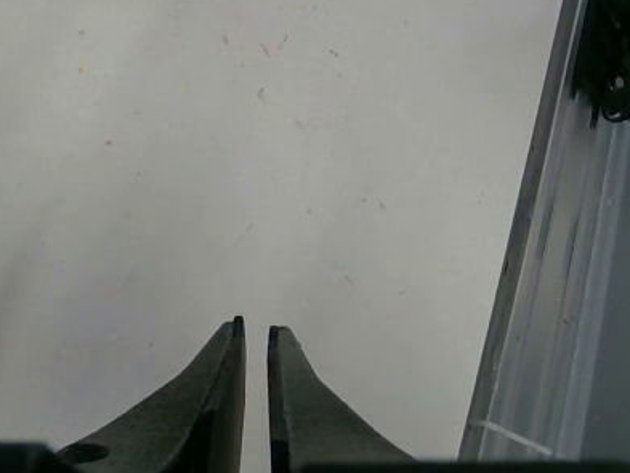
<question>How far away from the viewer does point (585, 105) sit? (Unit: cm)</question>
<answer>Around 55.4 centimetres.</answer>
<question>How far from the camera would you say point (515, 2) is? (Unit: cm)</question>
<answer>Around 54.1 centimetres.</answer>
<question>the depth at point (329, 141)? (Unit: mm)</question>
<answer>Around 411 millimetres.</answer>
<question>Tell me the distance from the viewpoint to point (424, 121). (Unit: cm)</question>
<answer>Around 45.7 centimetres.</answer>
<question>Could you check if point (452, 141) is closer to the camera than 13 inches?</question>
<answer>No.</answer>
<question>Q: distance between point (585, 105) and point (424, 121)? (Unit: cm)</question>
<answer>Around 18.5 centimetres.</answer>
